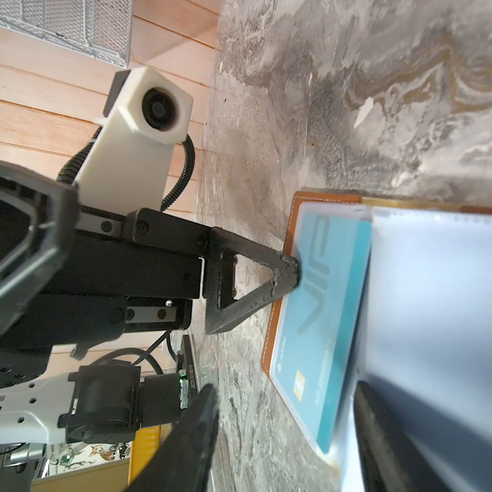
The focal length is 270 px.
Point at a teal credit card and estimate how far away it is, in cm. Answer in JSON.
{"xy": [334, 240], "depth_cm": 11.7}
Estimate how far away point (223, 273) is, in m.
0.18
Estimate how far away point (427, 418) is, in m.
0.07
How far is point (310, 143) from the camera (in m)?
0.16
